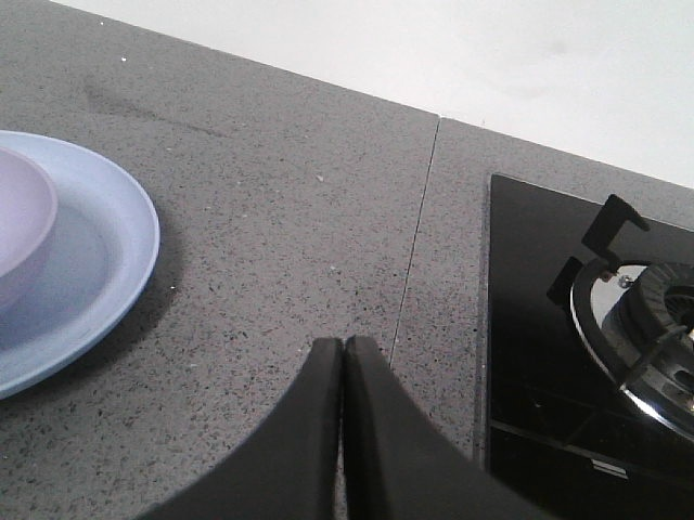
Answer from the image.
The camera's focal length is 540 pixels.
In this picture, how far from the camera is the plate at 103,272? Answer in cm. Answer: Around 32.3 centimeters.
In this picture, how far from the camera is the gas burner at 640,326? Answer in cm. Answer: Around 36.0 centimeters.
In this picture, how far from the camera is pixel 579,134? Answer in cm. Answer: Around 58.0 centimeters.
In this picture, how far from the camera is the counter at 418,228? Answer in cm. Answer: Around 43.6 centimeters.
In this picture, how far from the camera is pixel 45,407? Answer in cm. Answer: Around 26.3 centimeters.
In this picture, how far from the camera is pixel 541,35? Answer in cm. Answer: Around 52.6 centimeters.
